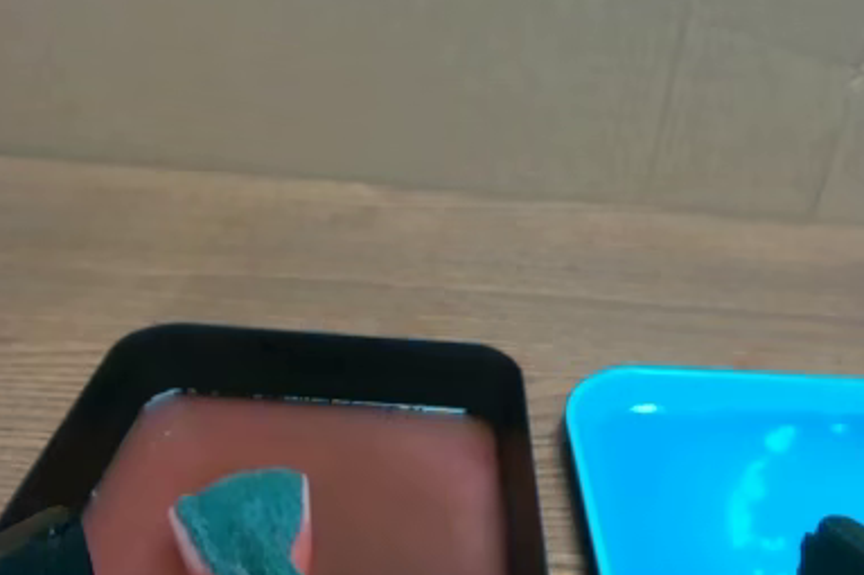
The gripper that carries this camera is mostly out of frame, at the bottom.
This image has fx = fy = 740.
Operator: Gripper-to-teal-and-pink sponge near (276,573) alignment offset, please. (in inches) Count left and up as positive.
Robot: [2.3, -4.8]
Operator: How far does the TCP still need to travel forward to reach the level of the teal-and-pink sponge near (276,573)? (in inches)
Robot: 4.3
